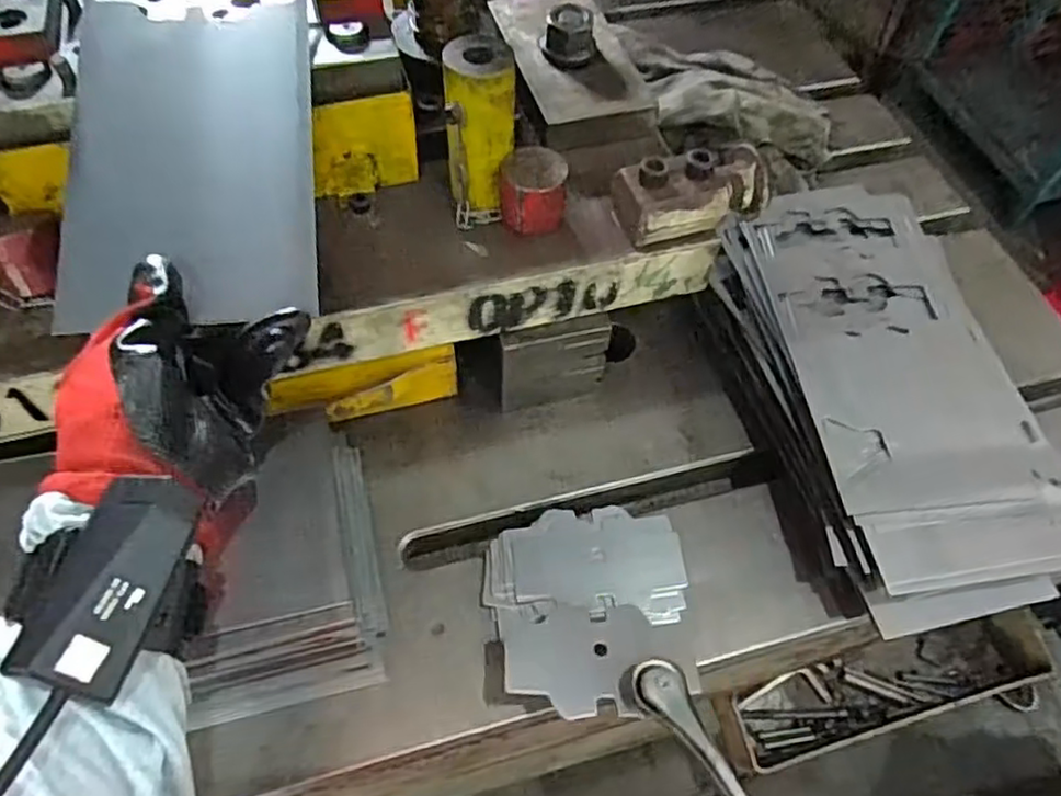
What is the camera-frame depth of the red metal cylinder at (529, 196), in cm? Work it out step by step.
Opposite edges: (533, 145), (533, 236)
Actual size across the view ~ 5.4 cm
Size in the image = 236 - 145 = 91 px
Focal length ~ 740 px
Depth = focal length * actual size / size in the image = 740 * 5.4 / 91 = 43.9 cm
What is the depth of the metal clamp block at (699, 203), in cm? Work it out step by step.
Opposite edges: (613, 212), (766, 171)
Actual size across the view ~ 9.6 cm
Size in the image = sqrt((766 - 613)**2 + (212 - 171)**2) = 158 px
Depth = focal length * actual size / size in the image = 740 * 9.6 / 158 = 45.0 cm
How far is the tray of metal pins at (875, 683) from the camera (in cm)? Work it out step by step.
Opposite edges: (741, 733), (1044, 644)
Actual size across the view ~ 29.2 cm
Size in the image = sqrt((1044 - 741)**2 + (733 - 644)**2) = 316 px
Depth = focal length * actual size / size in the image = 740 * 29.2 / 316 = 68.4 cm
